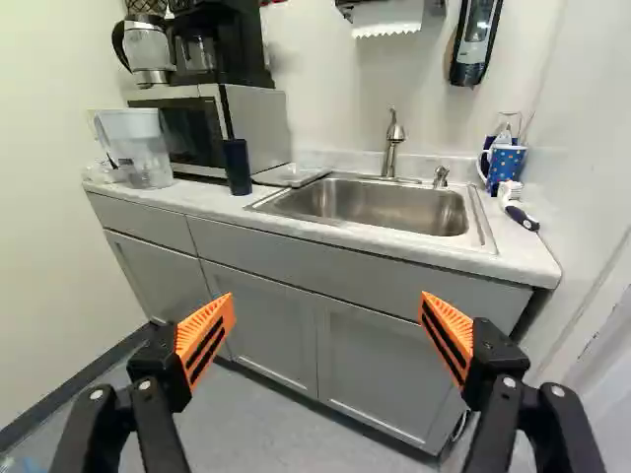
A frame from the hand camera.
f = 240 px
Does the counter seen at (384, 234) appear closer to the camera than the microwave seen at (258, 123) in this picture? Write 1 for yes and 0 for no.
1
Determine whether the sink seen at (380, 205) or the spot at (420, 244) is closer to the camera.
The spot at (420, 244) is closer.
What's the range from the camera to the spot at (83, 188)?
The camera is 955 millimeters from the spot at (83, 188).
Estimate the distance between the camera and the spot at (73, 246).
969 millimeters or so.
